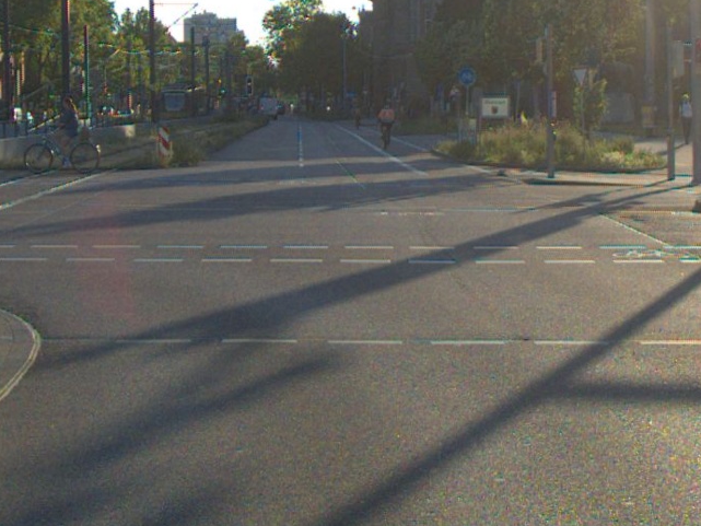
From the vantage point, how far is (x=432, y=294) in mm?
14893

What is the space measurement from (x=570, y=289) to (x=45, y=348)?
5.37 meters

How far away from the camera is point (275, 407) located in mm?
9350

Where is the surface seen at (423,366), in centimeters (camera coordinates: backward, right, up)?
(-1070, 44, -59)

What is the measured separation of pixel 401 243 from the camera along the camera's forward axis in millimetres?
20202

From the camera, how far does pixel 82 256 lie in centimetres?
1846

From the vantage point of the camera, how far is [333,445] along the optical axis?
826 cm

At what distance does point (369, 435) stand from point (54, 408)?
1.82 m

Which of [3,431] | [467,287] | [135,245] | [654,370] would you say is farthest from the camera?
[135,245]

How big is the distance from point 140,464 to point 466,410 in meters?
2.07

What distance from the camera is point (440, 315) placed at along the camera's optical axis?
1356 centimetres

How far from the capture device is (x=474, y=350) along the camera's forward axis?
11.4m

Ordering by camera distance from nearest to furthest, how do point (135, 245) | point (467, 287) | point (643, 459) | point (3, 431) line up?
point (643, 459) → point (3, 431) → point (467, 287) → point (135, 245)

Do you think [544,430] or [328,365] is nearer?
[544,430]

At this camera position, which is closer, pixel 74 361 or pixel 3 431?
pixel 3 431

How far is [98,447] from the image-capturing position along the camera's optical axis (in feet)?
26.7

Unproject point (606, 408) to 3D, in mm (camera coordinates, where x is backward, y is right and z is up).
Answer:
(-9316, 1339, -720)

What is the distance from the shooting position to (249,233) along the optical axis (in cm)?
2188

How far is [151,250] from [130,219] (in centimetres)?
565

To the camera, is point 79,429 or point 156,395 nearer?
point 79,429

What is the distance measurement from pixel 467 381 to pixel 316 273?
6.50m

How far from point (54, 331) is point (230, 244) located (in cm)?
788

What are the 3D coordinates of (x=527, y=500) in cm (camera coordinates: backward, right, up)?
(-712, 71, -89)
